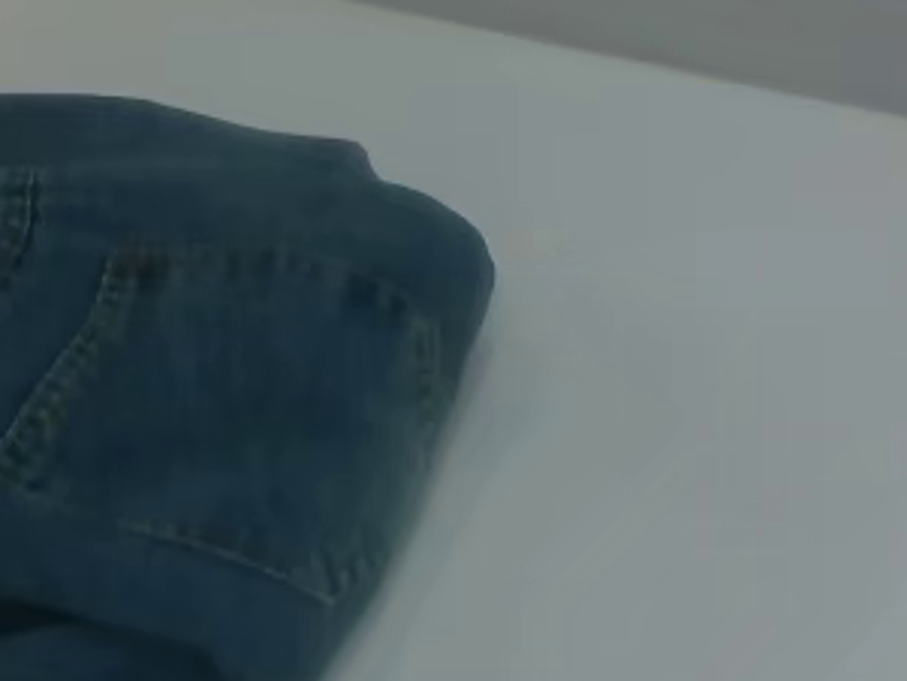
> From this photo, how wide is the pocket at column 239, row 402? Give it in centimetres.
About 11.3 centimetres
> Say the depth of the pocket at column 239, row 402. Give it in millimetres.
About 542 millimetres
